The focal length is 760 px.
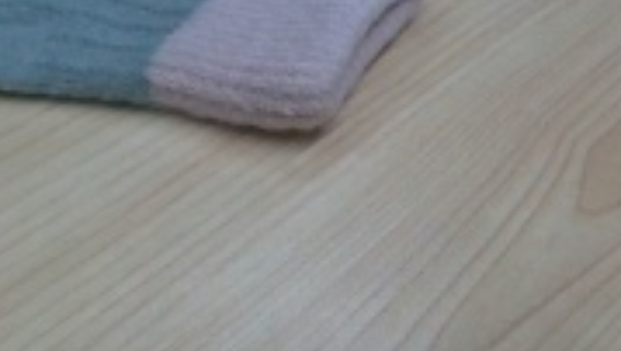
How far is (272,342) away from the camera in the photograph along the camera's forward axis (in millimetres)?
150

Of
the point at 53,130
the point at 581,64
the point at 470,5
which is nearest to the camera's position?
the point at 53,130

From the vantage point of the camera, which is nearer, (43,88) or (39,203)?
(39,203)

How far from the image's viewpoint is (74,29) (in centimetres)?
22.4

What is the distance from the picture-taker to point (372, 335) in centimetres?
15.2

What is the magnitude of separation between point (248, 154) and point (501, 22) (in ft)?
0.324

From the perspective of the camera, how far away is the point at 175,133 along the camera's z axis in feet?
0.660

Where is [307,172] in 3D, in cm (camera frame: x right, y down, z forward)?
(-0.1, -0.1, 19.0)

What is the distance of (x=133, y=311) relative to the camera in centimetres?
15.5

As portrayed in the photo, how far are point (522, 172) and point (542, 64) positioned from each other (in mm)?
50

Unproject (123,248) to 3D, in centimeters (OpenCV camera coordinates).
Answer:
(-4.3, 1.7, 16.9)

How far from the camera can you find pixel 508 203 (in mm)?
181

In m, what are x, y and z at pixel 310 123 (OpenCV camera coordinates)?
(0.000, -0.013, 0.196)

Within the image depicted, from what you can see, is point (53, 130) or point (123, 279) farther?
point (53, 130)

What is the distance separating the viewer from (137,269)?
0.540 ft

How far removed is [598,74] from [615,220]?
0.059 meters

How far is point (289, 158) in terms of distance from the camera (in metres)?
0.194

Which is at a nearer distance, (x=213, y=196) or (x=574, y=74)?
(x=213, y=196)

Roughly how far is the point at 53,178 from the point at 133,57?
44 millimetres

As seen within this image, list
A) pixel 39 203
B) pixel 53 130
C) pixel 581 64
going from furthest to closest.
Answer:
pixel 581 64, pixel 53 130, pixel 39 203

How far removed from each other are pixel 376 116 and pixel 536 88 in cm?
4.6

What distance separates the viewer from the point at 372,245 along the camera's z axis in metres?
0.171

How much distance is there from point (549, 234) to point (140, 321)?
0.093 metres
